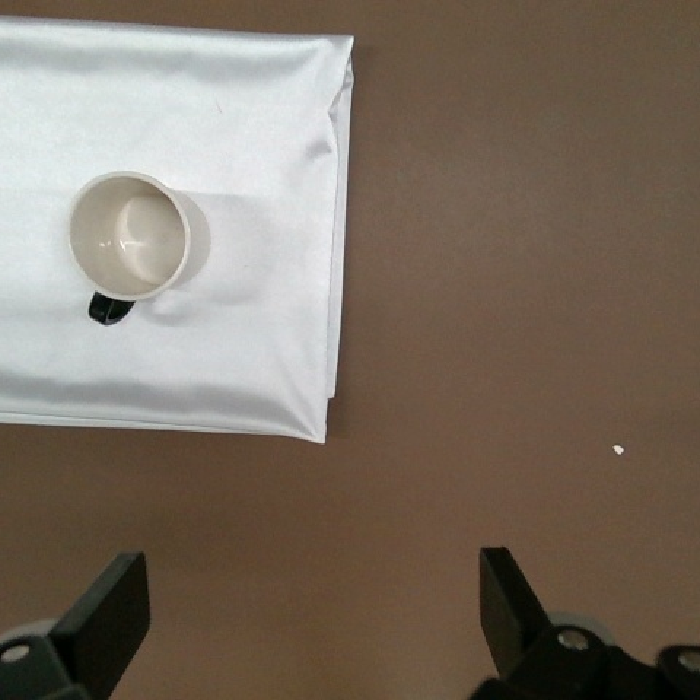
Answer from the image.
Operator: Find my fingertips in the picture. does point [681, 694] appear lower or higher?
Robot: lower
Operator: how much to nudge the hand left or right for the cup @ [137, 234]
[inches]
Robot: 7.0 in to the left
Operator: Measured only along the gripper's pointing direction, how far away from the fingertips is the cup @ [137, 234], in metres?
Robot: 0.352 m
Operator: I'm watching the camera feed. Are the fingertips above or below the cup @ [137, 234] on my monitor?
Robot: below
